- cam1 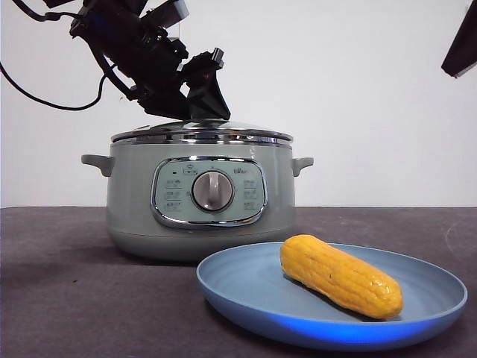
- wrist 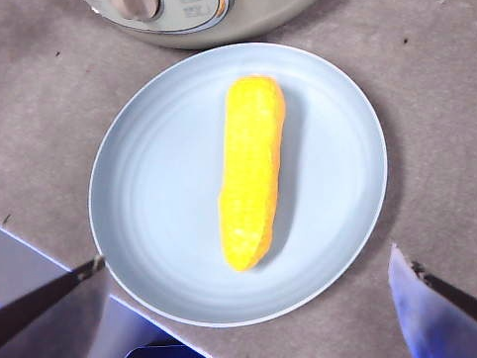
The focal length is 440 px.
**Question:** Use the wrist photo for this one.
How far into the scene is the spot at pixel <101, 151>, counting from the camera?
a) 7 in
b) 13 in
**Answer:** b) 13 in

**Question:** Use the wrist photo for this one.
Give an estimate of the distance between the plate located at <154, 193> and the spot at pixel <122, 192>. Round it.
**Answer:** 1 in

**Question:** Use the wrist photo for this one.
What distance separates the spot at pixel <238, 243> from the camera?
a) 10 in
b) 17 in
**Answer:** a) 10 in

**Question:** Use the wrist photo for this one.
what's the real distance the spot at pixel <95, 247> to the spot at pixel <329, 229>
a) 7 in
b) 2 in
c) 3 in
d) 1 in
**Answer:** a) 7 in

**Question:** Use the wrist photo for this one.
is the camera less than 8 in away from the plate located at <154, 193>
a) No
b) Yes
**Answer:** a) No

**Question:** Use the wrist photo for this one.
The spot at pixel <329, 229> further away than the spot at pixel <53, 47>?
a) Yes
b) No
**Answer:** b) No

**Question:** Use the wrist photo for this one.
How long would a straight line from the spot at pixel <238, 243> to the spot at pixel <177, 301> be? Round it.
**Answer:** 2 in

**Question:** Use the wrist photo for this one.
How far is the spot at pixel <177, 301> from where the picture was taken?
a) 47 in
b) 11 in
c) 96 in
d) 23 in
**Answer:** b) 11 in

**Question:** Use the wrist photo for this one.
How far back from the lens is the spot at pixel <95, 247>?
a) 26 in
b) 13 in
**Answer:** b) 13 in

